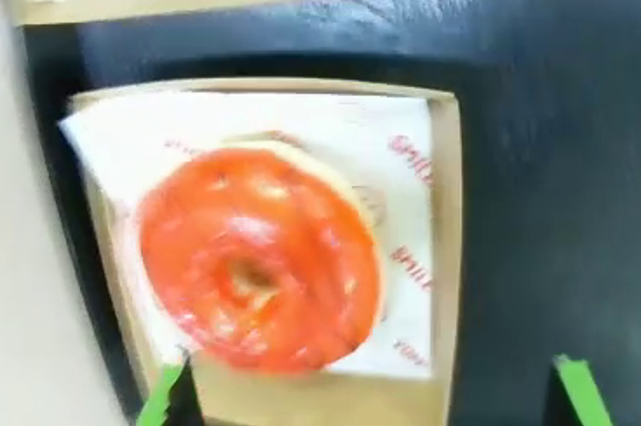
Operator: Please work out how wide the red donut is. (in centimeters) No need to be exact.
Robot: about 9 cm
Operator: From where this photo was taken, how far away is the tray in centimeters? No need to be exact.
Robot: about 20 cm
